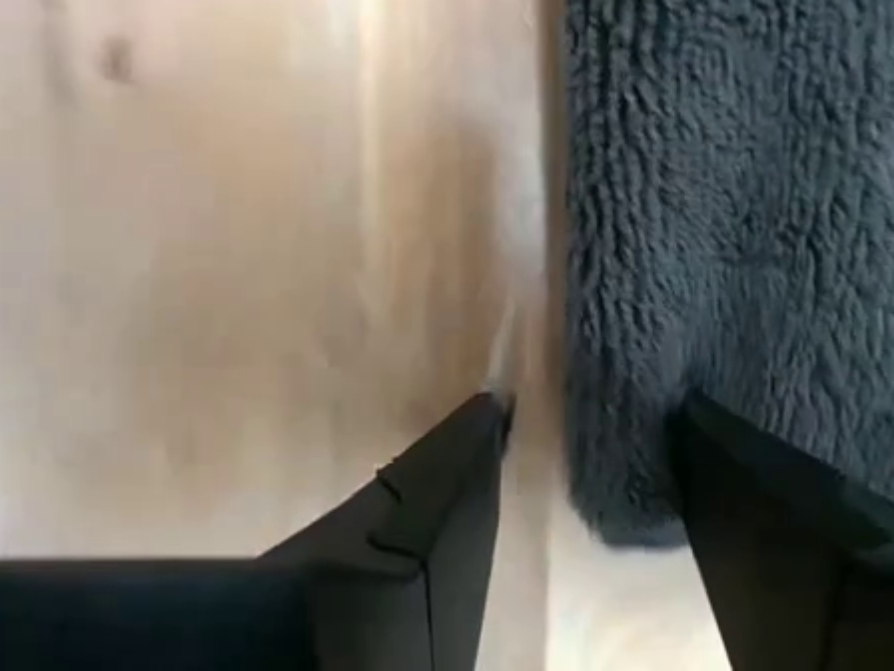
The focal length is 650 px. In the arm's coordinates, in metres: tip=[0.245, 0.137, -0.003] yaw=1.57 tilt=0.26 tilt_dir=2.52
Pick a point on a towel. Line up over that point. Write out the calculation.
Towel: at (853, 214)
Spot straight below the gripper: (594, 423)
Gap right in the image: about 0.043 m
Gap up in the image: about 0.035 m
Image right, in the arm's axes = (cos(yaw), sin(yaw)) = (cos(1.57), sin(1.57)) = (0.001, 1.000)
Image up, in the arm's axes = (-sin(yaw), cos(yaw)) = (-1.000, 0.001)
Move = gap right * image right + gap up * image up = 0.043 * (0.001, 1.000) + 0.035 * (-1.000, 0.001) = (-0.035, 0.043) m
Goal = tip + move = (0.245, 0.137) + (-0.035, 0.043) = (0.210, 0.180) m
Distance to move = sqrt((-0.035)^2 + 0.043^2) = 0.055 m
Lined up already (within 0.02 m)? 0.055 >= 0.02, so no
